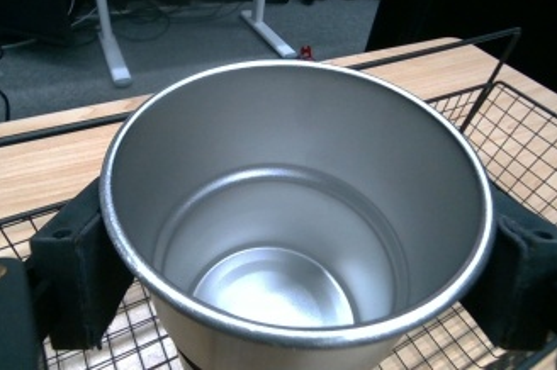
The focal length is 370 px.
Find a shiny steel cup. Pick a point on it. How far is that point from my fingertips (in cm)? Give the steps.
Where the fingertips would meet: pixel (276, 191), depth ≈ 11.4 cm
Shiny steel cup: pixel (296, 187), depth ≈ 11.3 cm
Forward = object depth - fingertip depth = 11.3 - 11.4 = -0.1 cm
Right of the fingertips ≈ 0.6 cm
Down from the fingertips ≈ -0.1 cm
Straight-line distance = √(forward² + right² + down²) = √((-0.1)² + 0.6² + (-0.1)²) = 0.6 cm
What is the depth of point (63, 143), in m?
0.307
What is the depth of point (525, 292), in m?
0.062
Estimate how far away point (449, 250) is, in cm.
7.1
